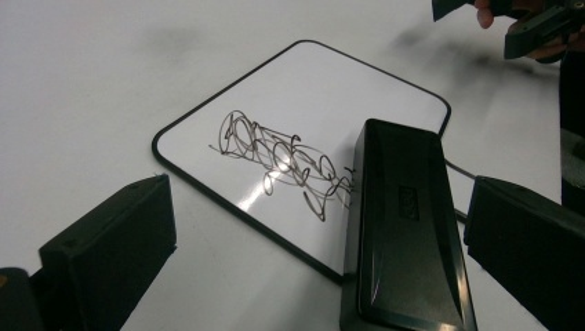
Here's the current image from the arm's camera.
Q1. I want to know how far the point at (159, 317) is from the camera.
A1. 0.134 metres

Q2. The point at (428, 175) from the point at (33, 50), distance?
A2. 0.317 metres

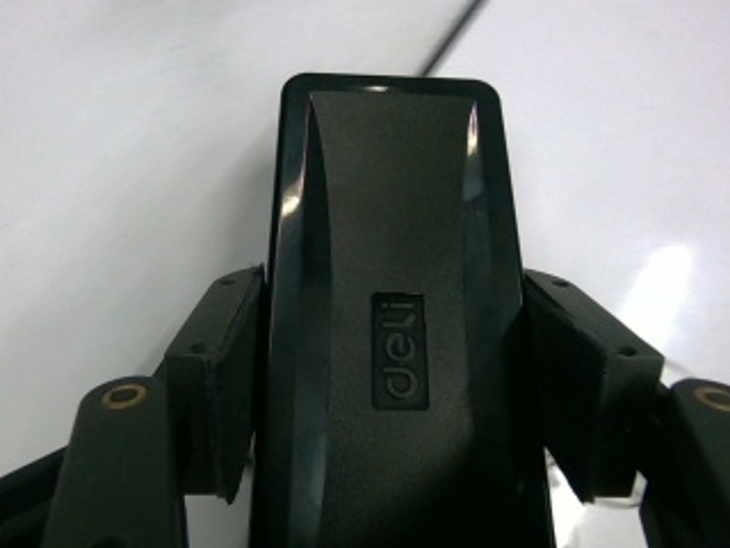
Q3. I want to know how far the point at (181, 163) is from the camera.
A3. 0.140 metres

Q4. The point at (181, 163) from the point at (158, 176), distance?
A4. 0.007 metres

